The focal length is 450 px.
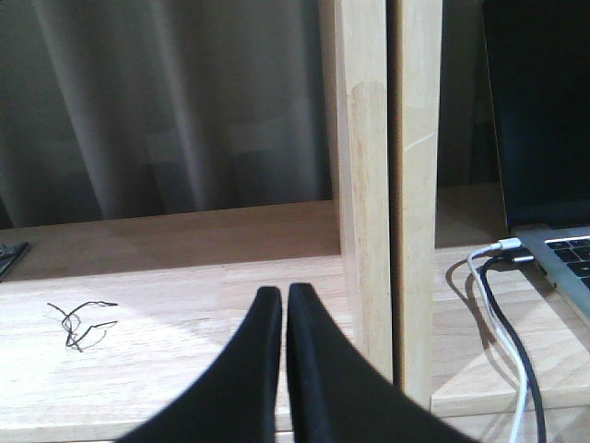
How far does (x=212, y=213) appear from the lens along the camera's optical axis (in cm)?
57.3

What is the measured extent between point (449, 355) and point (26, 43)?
58.5cm

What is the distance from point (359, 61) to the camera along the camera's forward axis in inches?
7.70

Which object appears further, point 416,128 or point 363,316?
point 363,316

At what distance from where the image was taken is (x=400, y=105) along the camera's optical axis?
211mm

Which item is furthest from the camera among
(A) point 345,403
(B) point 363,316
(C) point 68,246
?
(C) point 68,246

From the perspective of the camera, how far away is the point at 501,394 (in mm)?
289

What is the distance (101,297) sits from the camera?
16.90 inches

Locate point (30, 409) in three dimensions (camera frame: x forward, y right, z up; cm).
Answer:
(31.8, -17.5, -14.2)

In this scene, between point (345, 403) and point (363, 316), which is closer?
point (345, 403)

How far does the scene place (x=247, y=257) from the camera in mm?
463

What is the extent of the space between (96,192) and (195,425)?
2.005 ft

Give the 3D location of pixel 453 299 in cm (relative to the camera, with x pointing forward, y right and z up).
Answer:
(36.9, 13.5, -7.7)

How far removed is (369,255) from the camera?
237 millimetres

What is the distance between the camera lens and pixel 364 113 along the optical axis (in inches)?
8.09

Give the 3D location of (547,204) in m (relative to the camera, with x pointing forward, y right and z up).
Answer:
(0.429, 0.244, -0.001)

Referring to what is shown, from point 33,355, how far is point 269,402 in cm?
36.8

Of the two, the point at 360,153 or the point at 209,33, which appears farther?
the point at 209,33

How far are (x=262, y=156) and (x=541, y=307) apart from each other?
1.256ft

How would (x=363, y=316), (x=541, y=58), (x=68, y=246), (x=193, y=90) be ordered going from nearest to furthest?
(x=363, y=316) → (x=541, y=58) → (x=68, y=246) → (x=193, y=90)

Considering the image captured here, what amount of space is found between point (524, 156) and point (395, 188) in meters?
0.262

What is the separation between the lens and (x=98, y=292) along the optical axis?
1.439ft

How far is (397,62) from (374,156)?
4.3cm
